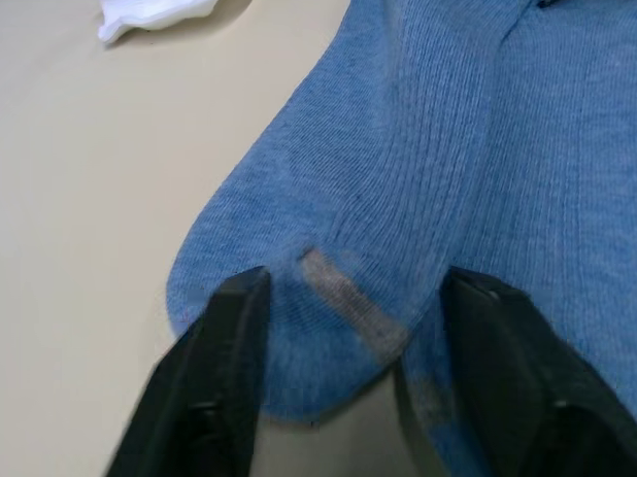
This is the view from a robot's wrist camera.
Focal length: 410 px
Query: In three-dimensional space, how far apart are the spot at 349,63 and the light blue socks @ 475,168?
Result: ~0.064 m
Query: In three-dimensional space, how far apart are the spot at 614,77 and the spot at 421,420?
Result: ~0.111 m
Query: In three-dimensional space, how far apart are the spot at 281,236 and the spot at 535,32?
Result: ~0.100 m
Query: In three-dimensional space, how far apart are the spot at 429,280 and the spot at 366,368?
Result: ~0.023 m
